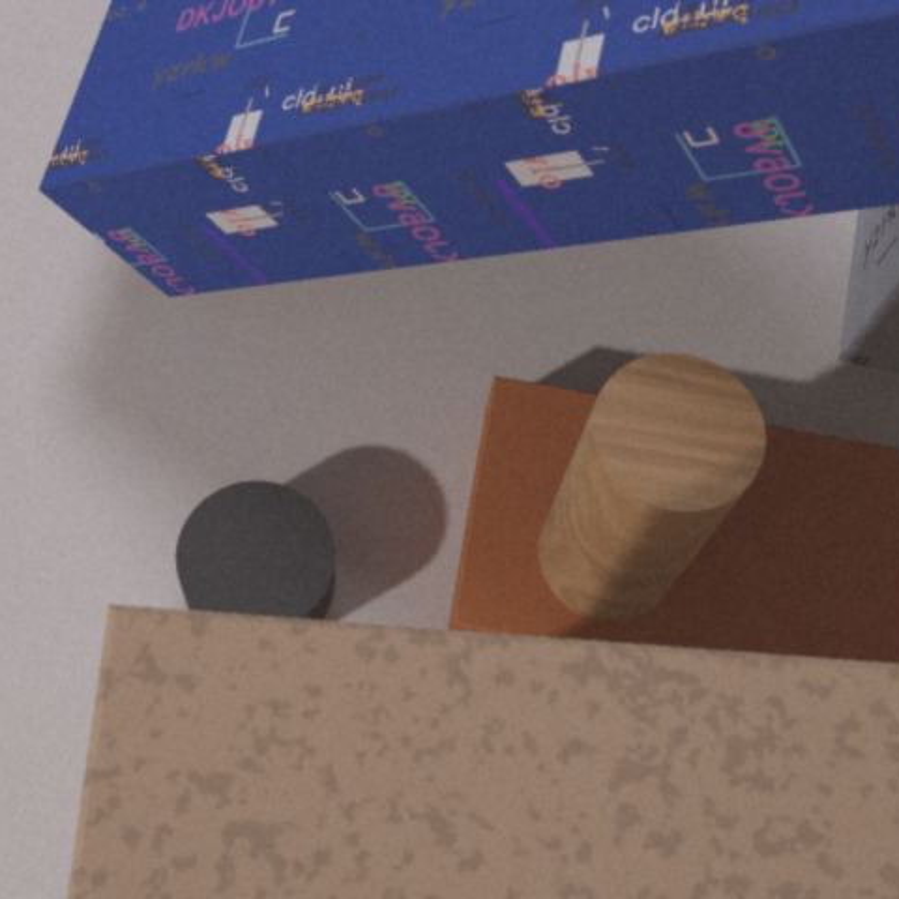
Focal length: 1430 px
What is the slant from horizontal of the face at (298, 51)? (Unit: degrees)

35 deg

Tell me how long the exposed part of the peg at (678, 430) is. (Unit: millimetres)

59 mm

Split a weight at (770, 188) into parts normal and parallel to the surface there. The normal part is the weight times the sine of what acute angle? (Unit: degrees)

0 deg

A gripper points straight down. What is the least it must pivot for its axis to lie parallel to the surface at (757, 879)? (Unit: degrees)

90 deg

